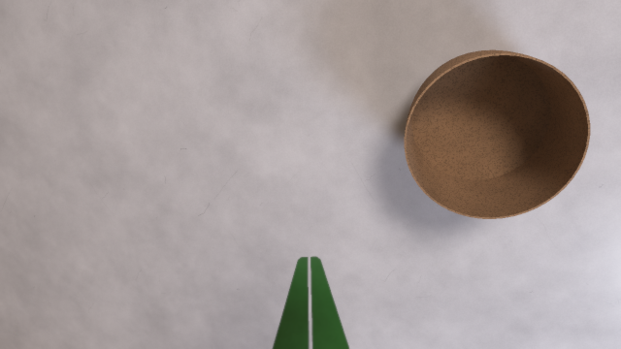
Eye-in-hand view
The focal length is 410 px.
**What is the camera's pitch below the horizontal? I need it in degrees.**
65

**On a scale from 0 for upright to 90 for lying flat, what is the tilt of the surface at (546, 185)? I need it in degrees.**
1

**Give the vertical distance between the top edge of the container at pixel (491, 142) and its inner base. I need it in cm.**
5.6

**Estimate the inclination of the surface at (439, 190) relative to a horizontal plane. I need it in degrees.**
88

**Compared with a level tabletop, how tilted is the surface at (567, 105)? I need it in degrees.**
88

